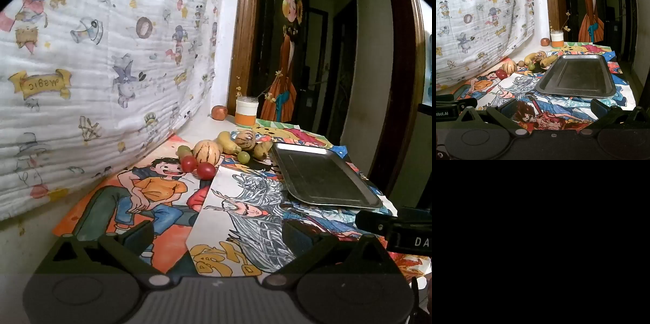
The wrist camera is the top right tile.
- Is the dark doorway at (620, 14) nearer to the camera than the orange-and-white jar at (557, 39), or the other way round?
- The orange-and-white jar.
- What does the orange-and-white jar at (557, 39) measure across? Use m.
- 0.077 metres.
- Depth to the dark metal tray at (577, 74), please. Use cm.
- 35.7 centimetres.
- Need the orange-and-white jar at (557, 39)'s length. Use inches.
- 4.4 inches.
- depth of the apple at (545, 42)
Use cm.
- 75.3 centimetres.
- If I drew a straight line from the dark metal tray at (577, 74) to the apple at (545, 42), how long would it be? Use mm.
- 471 millimetres.
